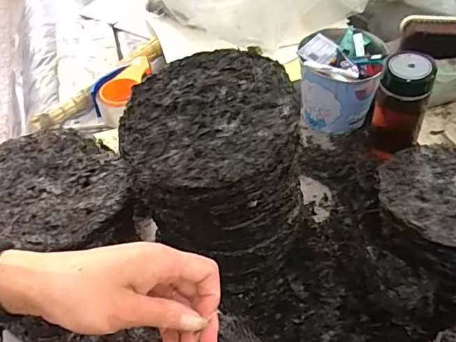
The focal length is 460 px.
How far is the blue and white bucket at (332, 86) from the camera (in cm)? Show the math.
Opposite edges: (342, 28), (342, 134)
Actual span ~ 19.3 cm
Span in pixels = 134 - 28 = 106 px
Depth = focal length * actual span / span in pixels = 460 * 19.3 / 106 = 83.8 cm
